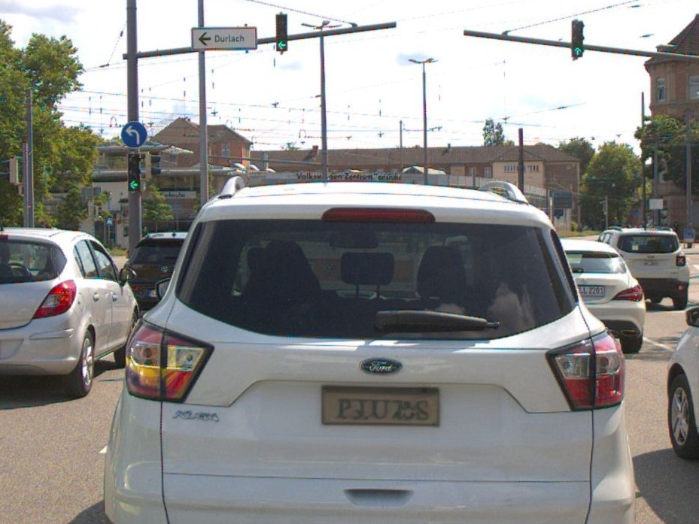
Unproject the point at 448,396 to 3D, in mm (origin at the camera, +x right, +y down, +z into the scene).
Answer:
(293, 382, 3624)

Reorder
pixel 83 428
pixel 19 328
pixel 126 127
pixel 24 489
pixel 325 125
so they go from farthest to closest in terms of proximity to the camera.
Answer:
pixel 325 125
pixel 126 127
pixel 19 328
pixel 83 428
pixel 24 489

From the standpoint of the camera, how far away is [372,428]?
3.58m

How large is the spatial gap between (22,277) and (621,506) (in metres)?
7.74

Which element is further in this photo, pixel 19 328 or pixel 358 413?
pixel 19 328

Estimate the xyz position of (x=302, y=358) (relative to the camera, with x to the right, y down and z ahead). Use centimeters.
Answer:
(-14, 27, 360)

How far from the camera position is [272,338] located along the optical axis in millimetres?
3622

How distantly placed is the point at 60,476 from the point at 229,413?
4214 mm

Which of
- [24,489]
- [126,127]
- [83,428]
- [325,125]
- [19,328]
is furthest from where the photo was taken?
[325,125]

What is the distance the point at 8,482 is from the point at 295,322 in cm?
428

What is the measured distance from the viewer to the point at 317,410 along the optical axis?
371cm

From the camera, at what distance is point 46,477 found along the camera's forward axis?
7.56 metres

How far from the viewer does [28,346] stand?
1040 centimetres

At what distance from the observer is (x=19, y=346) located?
10.4m

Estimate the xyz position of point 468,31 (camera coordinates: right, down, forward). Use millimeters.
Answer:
(2766, -5117, 28277)

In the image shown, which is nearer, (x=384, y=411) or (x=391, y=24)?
(x=384, y=411)

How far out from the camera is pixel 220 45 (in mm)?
27603

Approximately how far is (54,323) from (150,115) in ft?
58.0

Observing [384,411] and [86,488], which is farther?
[86,488]

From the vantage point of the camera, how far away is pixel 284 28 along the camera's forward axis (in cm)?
2745

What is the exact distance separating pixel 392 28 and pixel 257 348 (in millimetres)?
25000

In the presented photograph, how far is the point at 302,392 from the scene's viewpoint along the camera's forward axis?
334 centimetres

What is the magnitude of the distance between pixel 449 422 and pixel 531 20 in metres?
27.8
